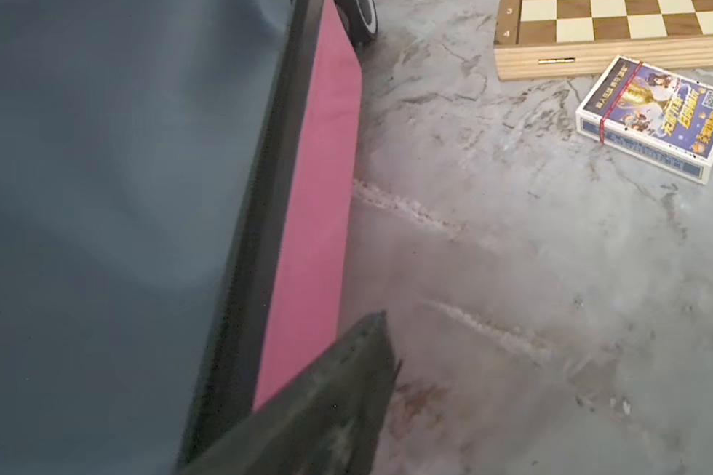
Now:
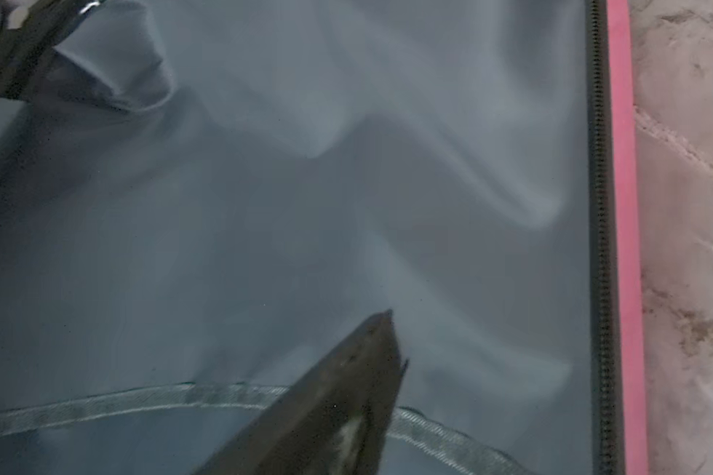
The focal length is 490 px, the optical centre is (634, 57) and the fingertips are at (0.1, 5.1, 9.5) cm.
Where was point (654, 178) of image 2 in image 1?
[376, 248]
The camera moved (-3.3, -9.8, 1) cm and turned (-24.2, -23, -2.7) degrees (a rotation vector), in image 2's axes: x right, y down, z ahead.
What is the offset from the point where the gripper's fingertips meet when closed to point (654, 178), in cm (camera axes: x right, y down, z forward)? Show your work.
Match in image 1: (376, 248)
Lens distortion: small
With the camera's turn undone = (376, 248) rotated by (24.2, 23, 2.7) degrees = (600, 15)
Disparity in y = 15 - 178 = -163 px
Pixels from centre = 15 - 57 = -42 px
Depth = (focal length * move down - pixels from centre * move ahead) / disparity = (490 * (-9.8) - (-42) * 1) / (-163) = (-4802 - (-42)) / (-163) = -4760 / (-163) = 29.2 cm
Right of the camera ~ 1.2 cm
Down from the camera ~ 6.7 cm
Offset = (right, down, depth) - fingertips = (1.2, 6.7, 29.2) - (0.1, 5.1, 9.5) = (1.1, 1.6, 19.7) cm
Between the fingers? no
